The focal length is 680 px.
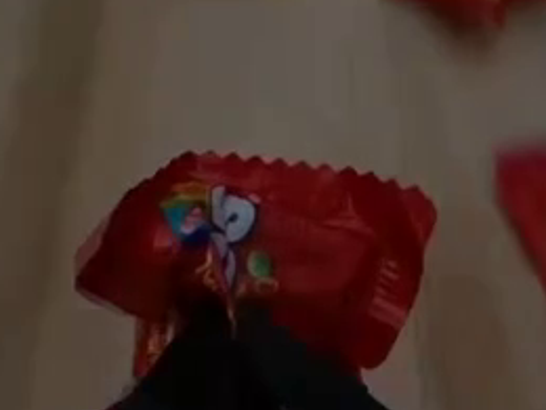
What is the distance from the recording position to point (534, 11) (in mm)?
284

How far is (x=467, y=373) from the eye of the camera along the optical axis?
0.192 metres

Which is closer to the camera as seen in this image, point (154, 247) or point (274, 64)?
point (154, 247)

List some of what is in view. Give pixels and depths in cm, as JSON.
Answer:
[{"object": "red candy packet", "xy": [288, 249], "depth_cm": 11.1}]

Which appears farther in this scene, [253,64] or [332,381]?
[253,64]

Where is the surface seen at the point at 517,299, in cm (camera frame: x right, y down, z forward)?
(6.9, 2.7, 20.6)

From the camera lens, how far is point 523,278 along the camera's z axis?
8.29 inches

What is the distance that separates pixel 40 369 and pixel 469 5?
0.202 metres

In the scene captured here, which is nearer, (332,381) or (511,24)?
(332,381)

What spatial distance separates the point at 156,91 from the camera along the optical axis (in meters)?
0.252

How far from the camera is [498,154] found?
0.776 ft

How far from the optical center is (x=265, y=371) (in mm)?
81

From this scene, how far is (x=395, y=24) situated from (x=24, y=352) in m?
0.187

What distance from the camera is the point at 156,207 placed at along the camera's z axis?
10.9 cm

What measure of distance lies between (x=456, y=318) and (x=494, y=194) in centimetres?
4.8

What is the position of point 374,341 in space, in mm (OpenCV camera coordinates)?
(16, 22, 114)

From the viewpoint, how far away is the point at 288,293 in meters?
0.109

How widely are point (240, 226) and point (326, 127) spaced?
0.140m
